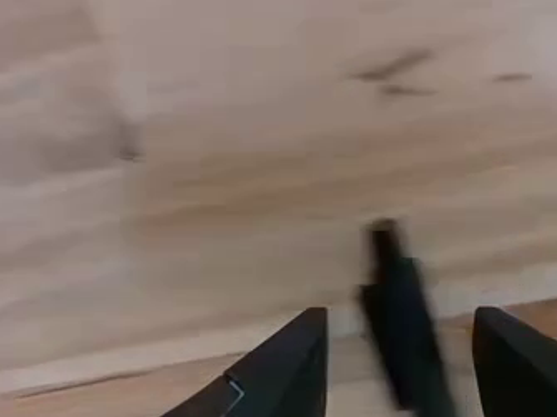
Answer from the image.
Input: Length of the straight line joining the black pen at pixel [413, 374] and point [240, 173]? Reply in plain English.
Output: Going straight from the black pen at pixel [413, 374] to point [240, 173] covers 0.053 m.
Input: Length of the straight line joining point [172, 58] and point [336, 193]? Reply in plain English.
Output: Going straight from point [172, 58] to point [336, 193] covers 0.036 m.
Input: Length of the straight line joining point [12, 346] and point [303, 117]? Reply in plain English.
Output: Going straight from point [12, 346] to point [303, 117] covers 0.078 m.
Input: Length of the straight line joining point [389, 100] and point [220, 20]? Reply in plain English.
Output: Going straight from point [389, 100] to point [220, 20] covers 0.031 m.
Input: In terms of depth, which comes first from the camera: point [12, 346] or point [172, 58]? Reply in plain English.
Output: Comparing how far point [12, 346] and point [172, 58] are from the camera, the nearer is point [172, 58].
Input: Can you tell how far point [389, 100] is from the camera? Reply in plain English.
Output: The distance from the camera to point [389, 100] comes out to 0.093 m.
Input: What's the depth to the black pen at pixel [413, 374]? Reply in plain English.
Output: The camera sees the black pen at pixel [413, 374] at a depth of 0.106 m.
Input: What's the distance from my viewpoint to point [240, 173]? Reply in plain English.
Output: From where the picture was taken, point [240, 173] is about 0.101 m away.
